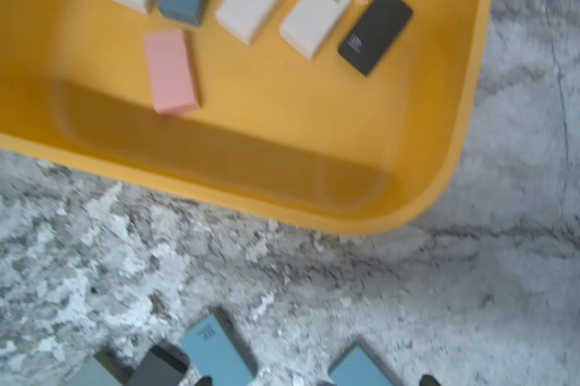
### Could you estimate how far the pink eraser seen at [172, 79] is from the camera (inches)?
Depth: 7.3in.

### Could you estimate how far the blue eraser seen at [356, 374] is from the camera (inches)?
Depth: 7.0in.

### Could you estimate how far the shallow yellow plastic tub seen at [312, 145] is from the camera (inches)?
Depth: 7.7in.

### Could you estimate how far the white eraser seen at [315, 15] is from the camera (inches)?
Depth: 7.4in.

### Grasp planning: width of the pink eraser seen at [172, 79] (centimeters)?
I'd put it at 2.6cm.

